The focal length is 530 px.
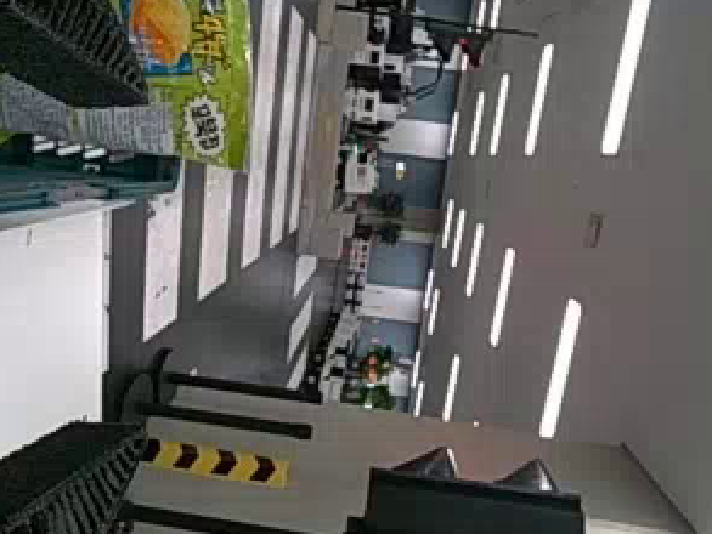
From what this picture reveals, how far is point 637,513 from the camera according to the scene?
2.50 metres

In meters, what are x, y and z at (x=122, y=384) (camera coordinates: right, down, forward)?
(-1.086, 0.550, 2.429)

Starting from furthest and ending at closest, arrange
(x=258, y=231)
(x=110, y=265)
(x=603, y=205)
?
(x=258, y=231) → (x=603, y=205) → (x=110, y=265)

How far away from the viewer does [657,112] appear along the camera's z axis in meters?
3.32

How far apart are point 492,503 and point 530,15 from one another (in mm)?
7173

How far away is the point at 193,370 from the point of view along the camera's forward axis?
11.196 ft

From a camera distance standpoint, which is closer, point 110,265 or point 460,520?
point 460,520

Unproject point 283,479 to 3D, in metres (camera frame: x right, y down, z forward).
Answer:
(-0.345, 1.007, 2.483)

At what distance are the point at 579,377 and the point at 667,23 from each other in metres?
2.48

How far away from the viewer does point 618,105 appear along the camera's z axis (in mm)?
3873

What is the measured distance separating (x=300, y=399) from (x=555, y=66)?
478.8 centimetres

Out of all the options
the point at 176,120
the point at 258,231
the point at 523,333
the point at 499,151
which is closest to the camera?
the point at 176,120

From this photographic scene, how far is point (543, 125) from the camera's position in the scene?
233.94 inches

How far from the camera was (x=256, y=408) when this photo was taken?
3193 mm

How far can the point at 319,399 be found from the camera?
9.552 ft

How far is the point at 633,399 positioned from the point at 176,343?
8.870 ft

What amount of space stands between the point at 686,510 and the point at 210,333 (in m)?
2.91

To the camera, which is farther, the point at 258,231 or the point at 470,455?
the point at 258,231

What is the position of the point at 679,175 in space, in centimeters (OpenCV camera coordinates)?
(181.4, -51.3, 296.7)

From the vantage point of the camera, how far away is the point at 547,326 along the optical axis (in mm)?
4815

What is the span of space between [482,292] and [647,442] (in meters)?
5.09

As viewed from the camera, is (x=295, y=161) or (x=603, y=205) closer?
(x=603, y=205)

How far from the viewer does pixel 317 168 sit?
6.96 metres
